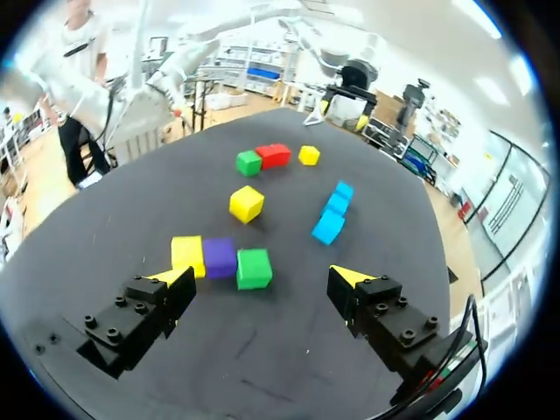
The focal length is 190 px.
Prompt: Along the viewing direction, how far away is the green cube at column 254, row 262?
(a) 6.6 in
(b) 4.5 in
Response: a

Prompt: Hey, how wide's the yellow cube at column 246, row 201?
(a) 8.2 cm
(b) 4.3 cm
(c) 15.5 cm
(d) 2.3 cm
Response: b

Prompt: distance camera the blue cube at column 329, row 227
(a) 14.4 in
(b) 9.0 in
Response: b

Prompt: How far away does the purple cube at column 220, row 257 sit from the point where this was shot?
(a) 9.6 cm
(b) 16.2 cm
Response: b

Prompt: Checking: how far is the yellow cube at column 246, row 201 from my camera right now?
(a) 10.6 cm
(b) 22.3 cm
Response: b

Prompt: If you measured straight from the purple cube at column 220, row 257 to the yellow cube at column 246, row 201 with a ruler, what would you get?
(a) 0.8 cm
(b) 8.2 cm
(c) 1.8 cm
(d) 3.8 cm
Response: b

